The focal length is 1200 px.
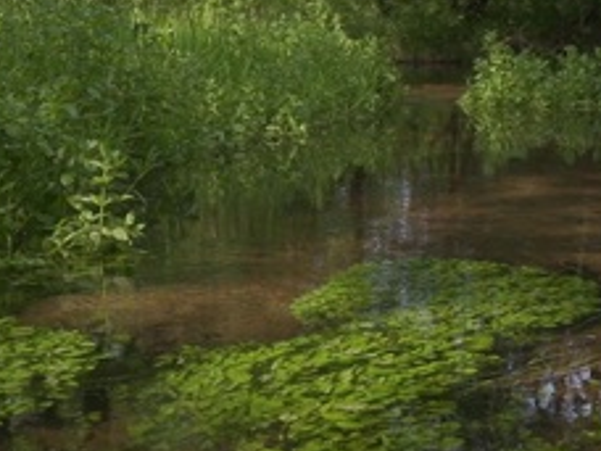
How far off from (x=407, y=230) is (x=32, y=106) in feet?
6.42

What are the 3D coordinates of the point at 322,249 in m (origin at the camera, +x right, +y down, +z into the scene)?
(0.10, 0.10, 5.29)

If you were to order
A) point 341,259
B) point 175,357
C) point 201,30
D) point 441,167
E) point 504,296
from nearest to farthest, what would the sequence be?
1. point 175,357
2. point 504,296
3. point 341,259
4. point 441,167
5. point 201,30

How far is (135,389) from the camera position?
326 cm

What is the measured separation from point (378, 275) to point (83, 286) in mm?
1124

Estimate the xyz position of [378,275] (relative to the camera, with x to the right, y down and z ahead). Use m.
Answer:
(0.30, 0.19, 4.68)

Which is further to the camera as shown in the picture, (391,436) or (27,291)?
(27,291)

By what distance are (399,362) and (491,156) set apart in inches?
217

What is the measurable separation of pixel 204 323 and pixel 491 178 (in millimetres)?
4003

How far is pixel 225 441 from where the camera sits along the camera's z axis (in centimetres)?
284

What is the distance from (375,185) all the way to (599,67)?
27.8ft

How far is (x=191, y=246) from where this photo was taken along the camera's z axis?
534 centimetres

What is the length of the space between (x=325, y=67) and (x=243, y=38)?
1.37 meters

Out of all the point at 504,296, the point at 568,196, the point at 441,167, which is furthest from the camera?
the point at 441,167

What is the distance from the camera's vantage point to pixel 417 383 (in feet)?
10.7

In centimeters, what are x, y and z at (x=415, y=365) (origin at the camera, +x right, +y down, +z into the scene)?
(33, 40, 345)

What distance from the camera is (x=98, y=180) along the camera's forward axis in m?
5.14

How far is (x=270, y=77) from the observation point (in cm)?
1075

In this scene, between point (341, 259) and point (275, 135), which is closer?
point (341, 259)

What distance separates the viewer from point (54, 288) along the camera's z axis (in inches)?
178

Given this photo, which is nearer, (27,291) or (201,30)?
(27,291)

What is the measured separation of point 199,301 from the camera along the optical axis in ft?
14.0

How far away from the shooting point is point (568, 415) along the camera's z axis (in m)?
2.99
